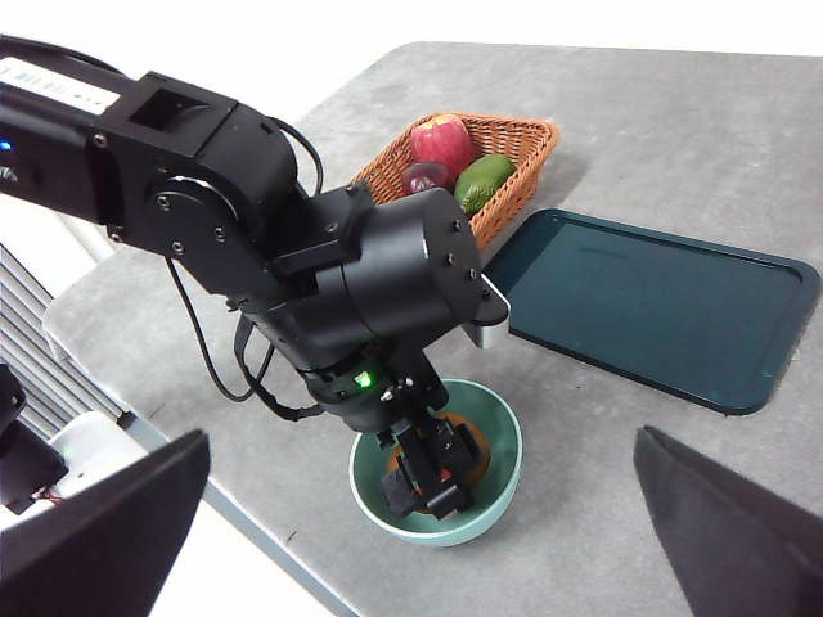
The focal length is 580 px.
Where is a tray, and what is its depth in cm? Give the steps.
Position in the image: (656, 309)
Endpoints: (507, 243), (793, 349)
Size in pixels = √((793 - 507)² + (349 - 243)²) = 305 px
True size ≈ 26.7 cm
Distance = focal length · true size / size in pixels = 580 · 26.7 / 305 = 50.8 cm
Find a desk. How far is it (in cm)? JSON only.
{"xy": [720, 140], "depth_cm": 62.5}
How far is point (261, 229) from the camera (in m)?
0.243
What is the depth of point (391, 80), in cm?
96.8
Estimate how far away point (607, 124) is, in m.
0.705
